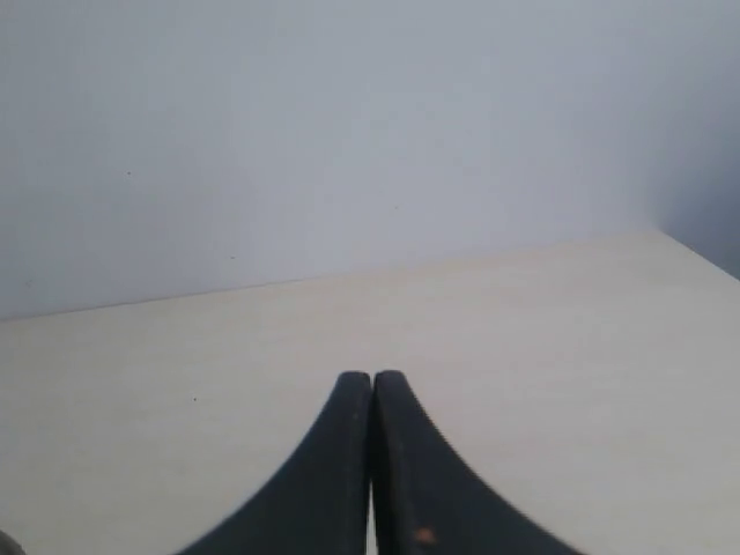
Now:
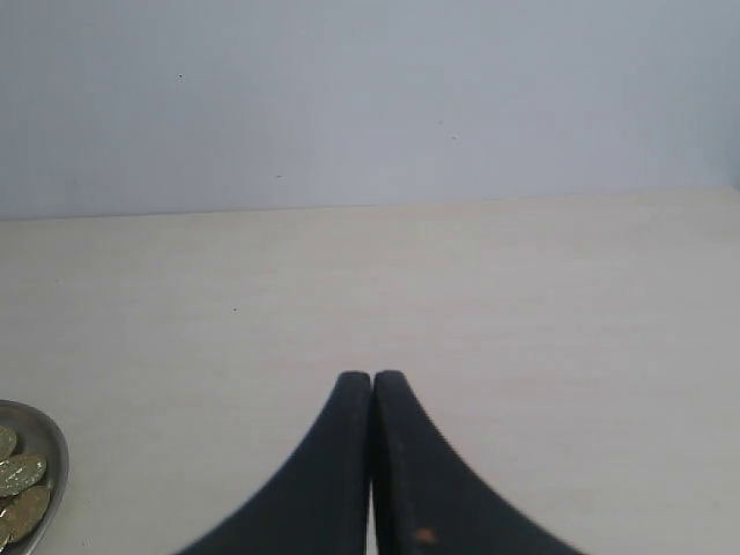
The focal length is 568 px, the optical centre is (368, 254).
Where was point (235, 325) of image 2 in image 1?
[195, 418]
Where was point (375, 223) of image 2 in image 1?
[329, 297]
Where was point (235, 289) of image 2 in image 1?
[194, 380]
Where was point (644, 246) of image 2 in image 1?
[581, 298]
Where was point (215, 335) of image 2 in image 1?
[176, 432]
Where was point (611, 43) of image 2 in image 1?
[528, 115]
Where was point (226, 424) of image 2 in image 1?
[190, 526]
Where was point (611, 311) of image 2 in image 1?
[555, 366]
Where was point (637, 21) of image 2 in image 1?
[549, 94]
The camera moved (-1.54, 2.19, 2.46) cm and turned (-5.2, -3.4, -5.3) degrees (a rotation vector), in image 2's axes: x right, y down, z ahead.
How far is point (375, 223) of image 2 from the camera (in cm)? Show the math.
In image 1: (329, 297)
Lens distortion: small
Without the rotation = (329, 297) rotated by (5.2, 3.4, 5.3) degrees = (361, 243)
Parallax in y = 243 - 223 = 20 px
Pixels from centre = 243 - 254 = -11 px
Depth = (focal length · move down - pixels from centre · move ahead) / parallax = (568 · 2.19 - (-11) · 2.46) / 20 = (1243.92 - (-27.06)) / 20 = 1270.98 / 20 = 63.5 cm
